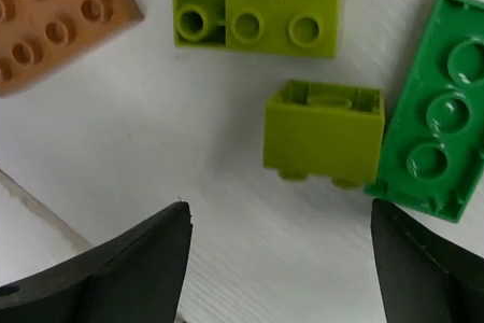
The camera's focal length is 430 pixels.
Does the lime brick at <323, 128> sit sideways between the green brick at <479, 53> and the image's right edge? No
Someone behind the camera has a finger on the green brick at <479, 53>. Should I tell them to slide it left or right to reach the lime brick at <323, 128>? Left
